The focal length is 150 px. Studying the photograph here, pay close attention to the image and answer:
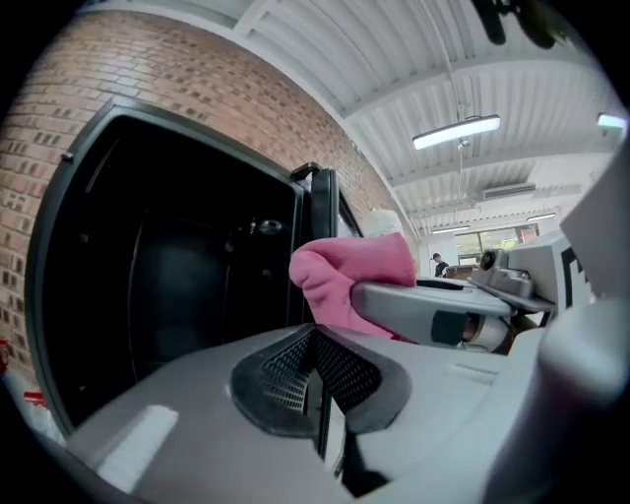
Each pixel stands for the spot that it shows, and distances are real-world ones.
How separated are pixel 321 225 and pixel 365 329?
0.160m

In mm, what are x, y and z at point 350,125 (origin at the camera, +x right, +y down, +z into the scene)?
(468, -1627, 1558)

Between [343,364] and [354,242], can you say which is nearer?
[343,364]

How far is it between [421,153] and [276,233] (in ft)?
9.809

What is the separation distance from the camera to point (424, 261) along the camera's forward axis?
4528 millimetres

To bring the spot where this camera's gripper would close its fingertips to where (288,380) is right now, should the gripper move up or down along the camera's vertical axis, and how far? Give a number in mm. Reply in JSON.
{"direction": "down", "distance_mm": 23}

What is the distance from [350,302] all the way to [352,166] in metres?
1.591

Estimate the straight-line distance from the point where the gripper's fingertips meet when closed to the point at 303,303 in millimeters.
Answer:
112

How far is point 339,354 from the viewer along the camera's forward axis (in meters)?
0.076

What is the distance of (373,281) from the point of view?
10.6 cm

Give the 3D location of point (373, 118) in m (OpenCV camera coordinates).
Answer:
(0.787, -1.777, 1.520)

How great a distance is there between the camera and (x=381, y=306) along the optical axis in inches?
3.51

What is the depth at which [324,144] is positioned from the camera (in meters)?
1.041

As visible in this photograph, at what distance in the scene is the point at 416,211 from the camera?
3.680 m

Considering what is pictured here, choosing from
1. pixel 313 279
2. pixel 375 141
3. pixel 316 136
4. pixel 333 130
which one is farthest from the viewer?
pixel 375 141

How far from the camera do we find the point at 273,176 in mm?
229

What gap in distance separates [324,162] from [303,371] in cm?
118.0

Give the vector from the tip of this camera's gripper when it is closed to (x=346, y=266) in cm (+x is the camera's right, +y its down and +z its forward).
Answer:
(1.6, -4.2, 0.1)

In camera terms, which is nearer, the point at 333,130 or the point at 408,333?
the point at 408,333

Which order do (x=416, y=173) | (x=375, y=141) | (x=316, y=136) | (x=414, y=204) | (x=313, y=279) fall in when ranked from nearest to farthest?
1. (x=313, y=279)
2. (x=316, y=136)
3. (x=375, y=141)
4. (x=416, y=173)
5. (x=414, y=204)

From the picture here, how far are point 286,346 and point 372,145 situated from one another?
272.0cm

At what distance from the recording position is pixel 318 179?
9.88 inches

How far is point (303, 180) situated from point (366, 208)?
136.5 centimetres

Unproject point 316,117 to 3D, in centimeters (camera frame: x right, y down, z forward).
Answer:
(1.5, -113.8, 101.4)

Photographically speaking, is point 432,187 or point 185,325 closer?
point 185,325

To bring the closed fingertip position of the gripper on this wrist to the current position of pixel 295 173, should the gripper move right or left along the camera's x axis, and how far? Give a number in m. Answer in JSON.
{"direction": "left", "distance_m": 0.044}

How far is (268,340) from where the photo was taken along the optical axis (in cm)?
8.1
